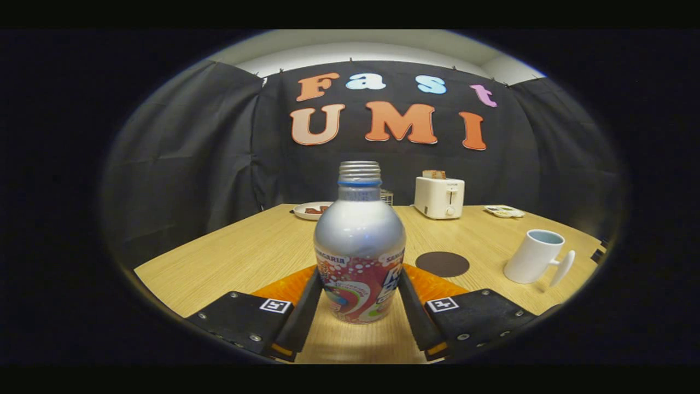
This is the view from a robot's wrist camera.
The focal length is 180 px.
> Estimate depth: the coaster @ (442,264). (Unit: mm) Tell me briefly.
236mm.
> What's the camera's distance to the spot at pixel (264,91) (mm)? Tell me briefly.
Roughly 736mm from the viewpoint.
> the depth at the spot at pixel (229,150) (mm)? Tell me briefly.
The depth is 708mm.
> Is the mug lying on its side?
No, the mug is standing upright.
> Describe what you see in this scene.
A gripper with black and orange fingers is positioned around a metallic bottle at a light wooden table. A mug, a dark round mat, a toaster and a couple of dishes are also on the table. Behind it hangs a black curtain decorated with colourful letters.
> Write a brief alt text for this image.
Gripper around a metallic bottle at a wooden table
